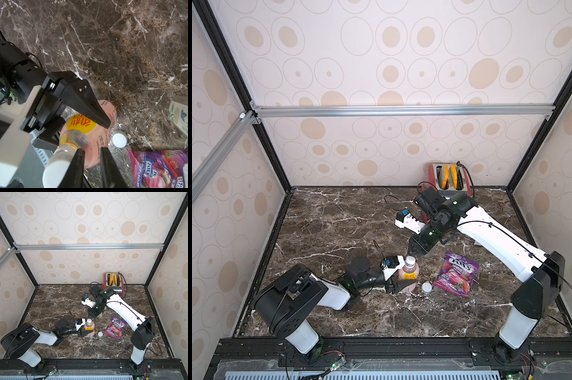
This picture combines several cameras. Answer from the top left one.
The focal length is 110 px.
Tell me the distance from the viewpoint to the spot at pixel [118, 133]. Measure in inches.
11.0 inches
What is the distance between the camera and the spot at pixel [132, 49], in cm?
25.8 centimetres
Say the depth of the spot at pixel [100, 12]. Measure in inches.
10.7 inches
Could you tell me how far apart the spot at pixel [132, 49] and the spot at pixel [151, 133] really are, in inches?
7.9 inches
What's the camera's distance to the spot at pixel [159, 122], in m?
0.256 metres
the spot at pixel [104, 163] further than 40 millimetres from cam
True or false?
true
